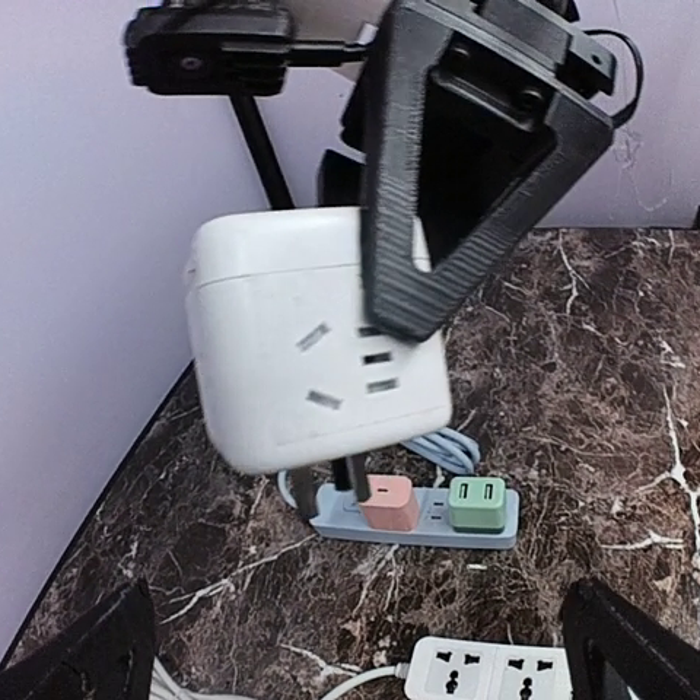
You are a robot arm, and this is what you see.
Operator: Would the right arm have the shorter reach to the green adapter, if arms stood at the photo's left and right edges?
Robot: Yes.
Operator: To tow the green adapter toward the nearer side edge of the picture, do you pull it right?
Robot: Yes.
